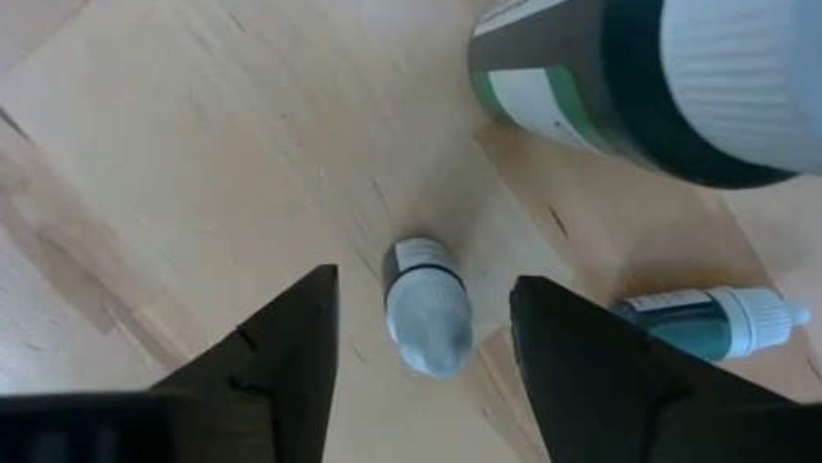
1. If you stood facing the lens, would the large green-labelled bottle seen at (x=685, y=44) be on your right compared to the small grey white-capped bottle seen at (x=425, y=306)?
No
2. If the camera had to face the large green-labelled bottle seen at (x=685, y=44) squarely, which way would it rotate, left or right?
Right
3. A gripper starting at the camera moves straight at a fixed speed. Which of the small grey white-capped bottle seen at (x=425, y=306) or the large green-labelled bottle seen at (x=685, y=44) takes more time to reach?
The small grey white-capped bottle
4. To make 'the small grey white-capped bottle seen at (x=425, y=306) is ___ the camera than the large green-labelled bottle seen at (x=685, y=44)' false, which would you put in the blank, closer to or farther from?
Closer to
